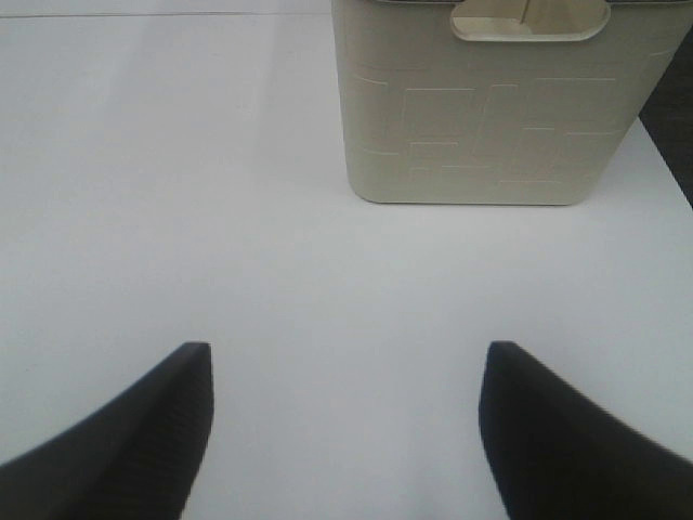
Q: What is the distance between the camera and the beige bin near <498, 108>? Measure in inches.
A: ~14.8 inches
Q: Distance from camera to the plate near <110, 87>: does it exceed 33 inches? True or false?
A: The camera can't see the plate from here.
